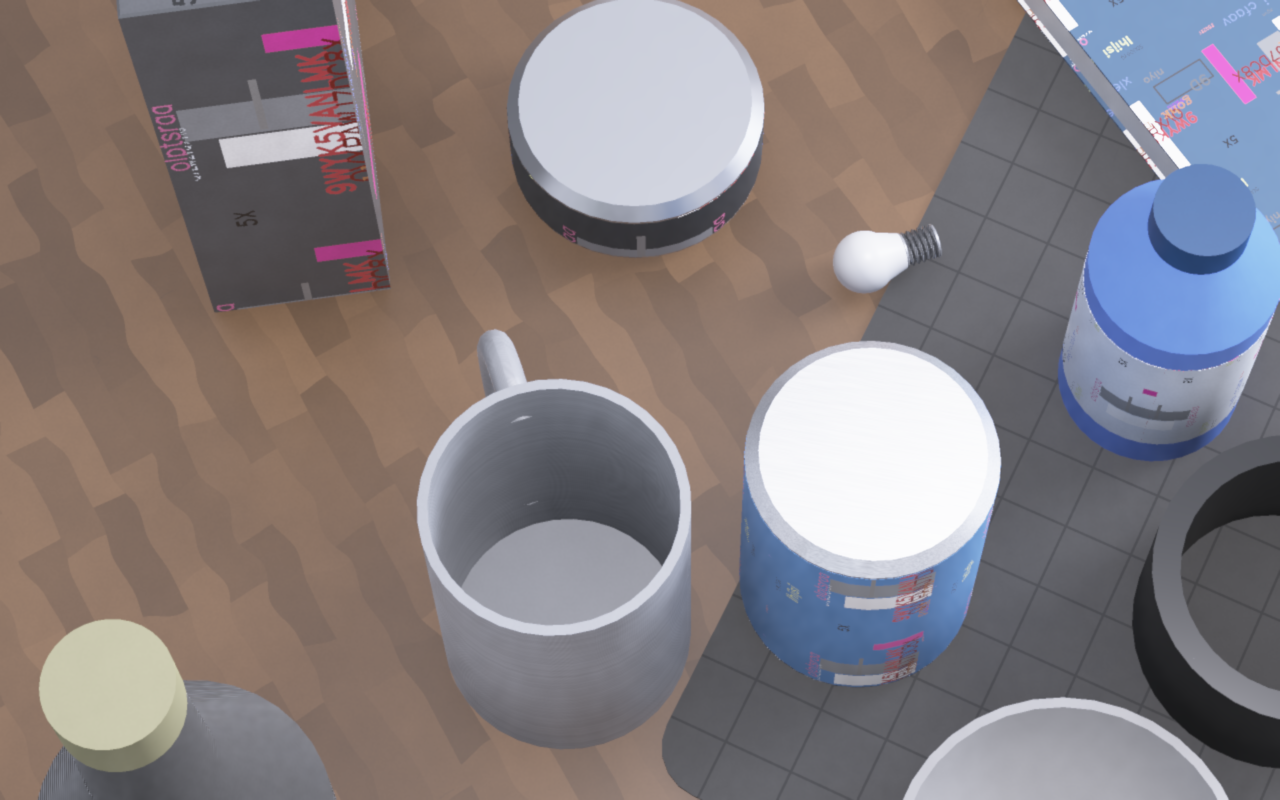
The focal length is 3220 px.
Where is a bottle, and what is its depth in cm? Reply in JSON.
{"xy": [1169, 314], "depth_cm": 95.7}
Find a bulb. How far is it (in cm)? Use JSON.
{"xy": [882, 256], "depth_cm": 105.2}
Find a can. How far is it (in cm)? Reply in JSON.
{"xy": [865, 511], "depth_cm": 92.0}
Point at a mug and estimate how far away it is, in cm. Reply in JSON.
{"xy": [558, 550], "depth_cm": 103.0}
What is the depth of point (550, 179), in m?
1.049
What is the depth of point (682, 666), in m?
1.012
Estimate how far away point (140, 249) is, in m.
1.078
